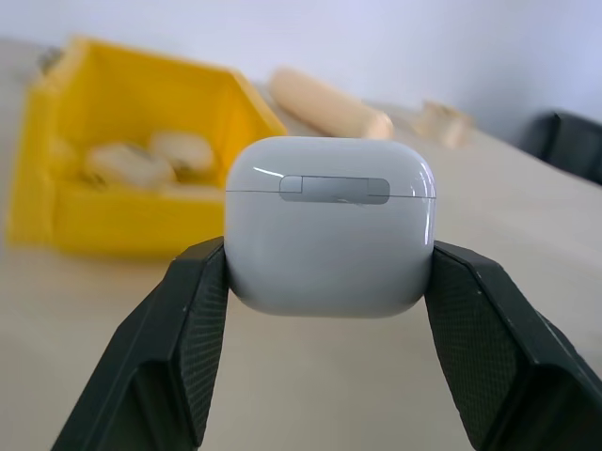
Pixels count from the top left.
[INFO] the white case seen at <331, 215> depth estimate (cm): 8.5
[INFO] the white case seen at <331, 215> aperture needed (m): 0.049
